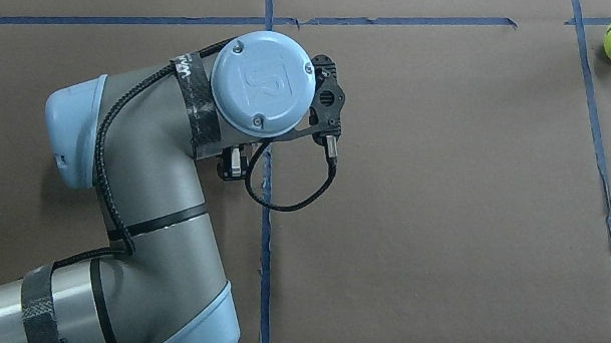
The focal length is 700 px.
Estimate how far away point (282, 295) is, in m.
0.777
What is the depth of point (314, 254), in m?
0.793
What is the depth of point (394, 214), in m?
0.812
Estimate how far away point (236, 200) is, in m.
0.817
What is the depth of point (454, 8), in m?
0.905
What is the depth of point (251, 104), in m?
0.496
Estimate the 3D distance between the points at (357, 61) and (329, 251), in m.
0.239
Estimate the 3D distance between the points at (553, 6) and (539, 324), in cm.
39.7
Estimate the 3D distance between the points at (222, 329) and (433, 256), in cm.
36.1
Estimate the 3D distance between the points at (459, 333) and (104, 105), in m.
0.485
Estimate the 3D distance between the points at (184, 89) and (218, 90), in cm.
2.7
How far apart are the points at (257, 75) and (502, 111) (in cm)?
46.0
